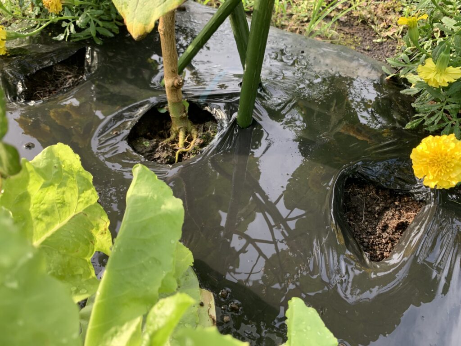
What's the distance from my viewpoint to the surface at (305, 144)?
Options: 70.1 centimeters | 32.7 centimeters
70.1 centimeters
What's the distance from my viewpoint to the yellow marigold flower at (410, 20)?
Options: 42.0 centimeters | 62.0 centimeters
62.0 centimeters
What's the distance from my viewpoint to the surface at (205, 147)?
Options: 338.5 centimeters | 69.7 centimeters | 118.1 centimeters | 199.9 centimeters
69.7 centimeters
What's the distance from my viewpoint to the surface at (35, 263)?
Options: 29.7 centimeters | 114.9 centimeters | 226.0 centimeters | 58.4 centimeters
29.7 centimeters
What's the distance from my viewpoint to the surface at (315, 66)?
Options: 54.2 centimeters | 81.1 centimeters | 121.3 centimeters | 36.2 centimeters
81.1 centimeters
